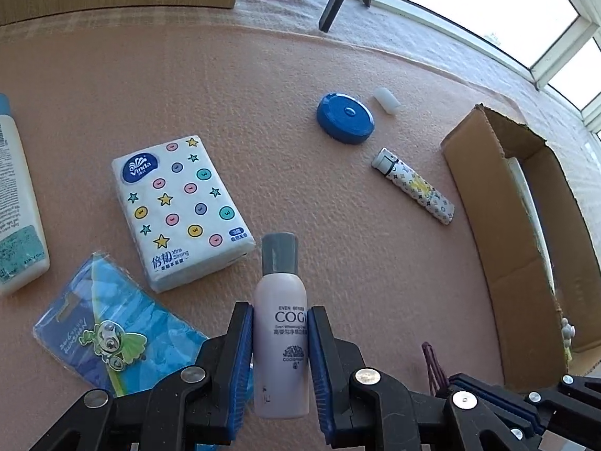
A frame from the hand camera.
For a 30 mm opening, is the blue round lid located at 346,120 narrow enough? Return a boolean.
false
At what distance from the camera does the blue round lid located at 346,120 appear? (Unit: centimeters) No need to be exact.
25 cm from the camera.
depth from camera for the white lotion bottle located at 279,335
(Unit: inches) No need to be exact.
Looks like 4 in.
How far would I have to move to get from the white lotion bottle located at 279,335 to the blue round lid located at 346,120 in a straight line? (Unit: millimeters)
Somewhere around 192 mm.
